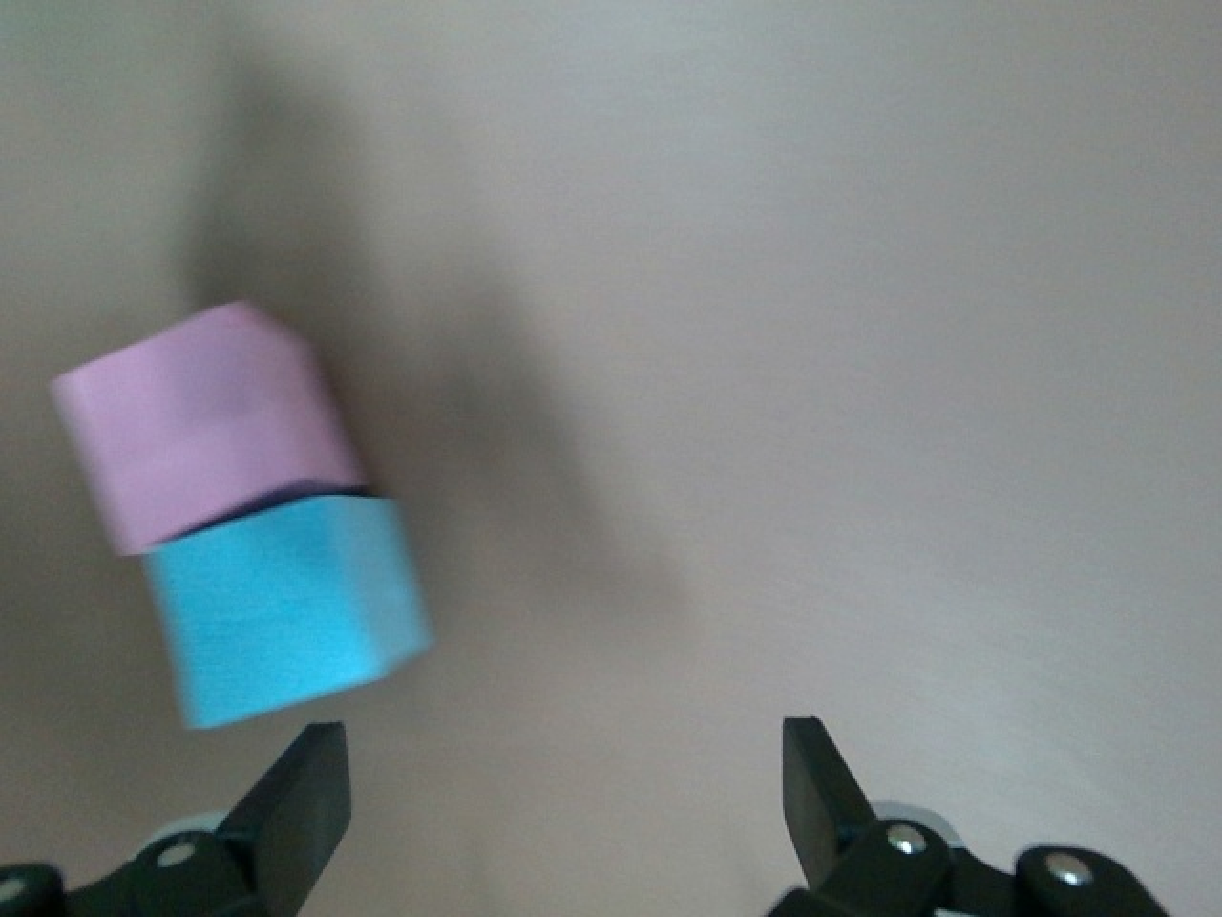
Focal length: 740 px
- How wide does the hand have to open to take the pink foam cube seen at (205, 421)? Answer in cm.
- The span of the pink foam cube seen at (205, 421) from edge to edge is 8.4 centimetres.
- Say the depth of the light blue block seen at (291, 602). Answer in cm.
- In this image, the depth of the light blue block seen at (291, 602) is roughly 23.2 centimetres.
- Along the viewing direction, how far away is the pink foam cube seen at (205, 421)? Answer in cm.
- From where the picture was taken, the pink foam cube seen at (205, 421) is about 23.5 centimetres away.
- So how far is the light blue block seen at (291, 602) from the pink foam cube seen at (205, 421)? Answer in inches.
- The Euclidean distance from the light blue block seen at (291, 602) to the pink foam cube seen at (205, 421) measures 2.5 inches.
